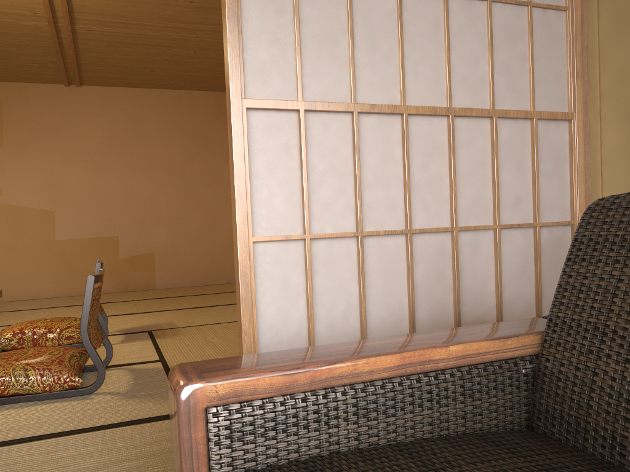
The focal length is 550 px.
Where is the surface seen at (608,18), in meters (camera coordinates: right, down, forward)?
(0.87, -0.68, 1.61)

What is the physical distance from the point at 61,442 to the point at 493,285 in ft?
6.97

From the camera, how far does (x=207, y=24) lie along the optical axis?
4.73 meters

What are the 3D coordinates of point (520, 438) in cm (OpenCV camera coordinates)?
(32, 30, 85)

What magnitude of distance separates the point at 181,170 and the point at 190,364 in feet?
20.9

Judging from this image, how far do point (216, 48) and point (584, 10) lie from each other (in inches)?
175

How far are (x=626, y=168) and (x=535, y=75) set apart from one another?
1918mm

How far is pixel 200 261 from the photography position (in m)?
7.04

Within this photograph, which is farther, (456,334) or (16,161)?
(16,161)

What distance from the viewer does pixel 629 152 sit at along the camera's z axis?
166 cm

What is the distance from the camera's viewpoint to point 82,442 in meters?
1.92

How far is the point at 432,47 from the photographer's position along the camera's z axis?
304cm

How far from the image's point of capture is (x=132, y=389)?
2544 millimetres

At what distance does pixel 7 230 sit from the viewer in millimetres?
6239

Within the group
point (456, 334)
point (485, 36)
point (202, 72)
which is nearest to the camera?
point (456, 334)

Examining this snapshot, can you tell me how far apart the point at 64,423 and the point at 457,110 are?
185cm

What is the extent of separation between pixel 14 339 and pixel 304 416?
10.3 ft

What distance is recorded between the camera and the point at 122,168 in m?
6.67

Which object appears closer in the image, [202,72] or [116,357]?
[116,357]

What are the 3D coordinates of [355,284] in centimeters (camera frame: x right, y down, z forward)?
(18, 17, 249)

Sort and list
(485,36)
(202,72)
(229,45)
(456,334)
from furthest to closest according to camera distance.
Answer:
(202,72)
(485,36)
(229,45)
(456,334)

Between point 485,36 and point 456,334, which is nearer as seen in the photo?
point 456,334

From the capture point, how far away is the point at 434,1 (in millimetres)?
2978
